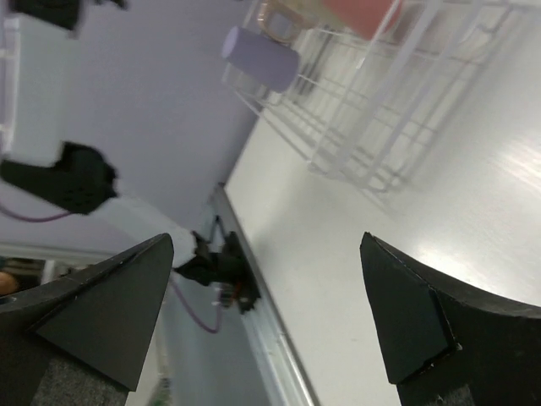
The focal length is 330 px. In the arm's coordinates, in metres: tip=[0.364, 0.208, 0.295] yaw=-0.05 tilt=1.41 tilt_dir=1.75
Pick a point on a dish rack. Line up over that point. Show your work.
Dish rack: pixel (390, 106)
Where the gripper would land: (529, 295)
Offset right in the picture ≈ -0.101 m
Offset up in the picture ≈ 0.279 m
Picture right, in the arm's axes = (cos(yaw), sin(yaw)) = (cos(-0.05), sin(-0.05)) = (0.999, -0.050)
Picture up, in the arm's axes = (-sin(yaw), cos(yaw)) = (0.050, 0.999)
Move = offset right * picture right + offset up * picture up = -0.101 * (0.999, -0.050) + 0.279 * (0.050, 0.999) = (-0.087, 0.284) m
Goal = tip + move = (0.364, 0.208) + (-0.087, 0.284) = (0.277, 0.492) m
Distance to move = sqrt((-0.087)^2 + 0.284^2) = 0.297 m
Already lined up (within 0.02 m)? 0.297 >= 0.02, so no
